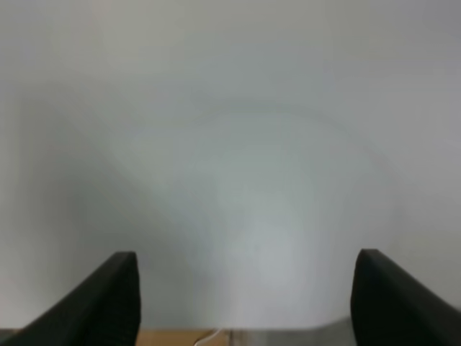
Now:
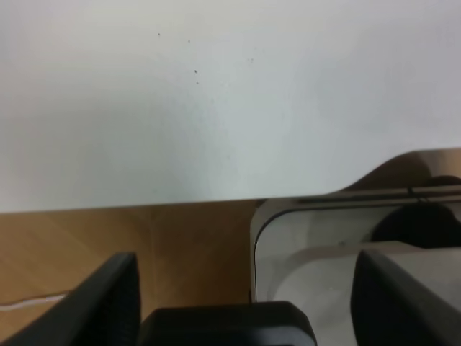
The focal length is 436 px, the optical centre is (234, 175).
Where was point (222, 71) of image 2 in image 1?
[234, 302]
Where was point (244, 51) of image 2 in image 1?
[256, 290]
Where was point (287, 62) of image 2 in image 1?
[294, 300]
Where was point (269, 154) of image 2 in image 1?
out of view
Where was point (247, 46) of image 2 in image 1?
[260, 286]
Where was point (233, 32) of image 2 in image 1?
[248, 276]
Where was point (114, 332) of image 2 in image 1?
on the gripper
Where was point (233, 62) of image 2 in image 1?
[244, 296]
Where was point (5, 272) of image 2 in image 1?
out of view
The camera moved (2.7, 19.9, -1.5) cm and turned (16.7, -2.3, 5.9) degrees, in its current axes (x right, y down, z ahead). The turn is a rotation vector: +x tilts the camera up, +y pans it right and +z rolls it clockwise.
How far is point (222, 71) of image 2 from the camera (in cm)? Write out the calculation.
Match in image 1: (234, 302)
Lens distortion: small
Without the rotation = (234, 302) rotated by (-16.7, 2.3, -5.9) degrees = (275, 456)
Parallax in y = 456 − 71 = 385 px
Pixels from centre = 456 − 175 = 281 px
Depth = (focal length × move down − pixels from centre × move ahead) / parallax = (436 × 19.9 − 281 × (-1.5)) / 385 = (8676.4 − (-421.5)) / 385 = 9097.9 / 385 = 23.6 cm
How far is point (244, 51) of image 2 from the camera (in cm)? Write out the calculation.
Match in image 1: (256, 290)
Lens distortion: small
Without the rotation = (256, 290) rotated by (-16.7, 2.3, -5.9) degrees = (298, 438)
Parallax in y = 438 − 51 = 387 px
Pixels from centre = 438 − 175 = 263 px
Depth = (focal length × move down − pixels from centre × move ahead) / parallax = (436 × 19.9 − 263 × (-1.5)) / 387 = (8676.4 − (-394.5)) / 387 = 9070.9 / 387 = 23.4 cm
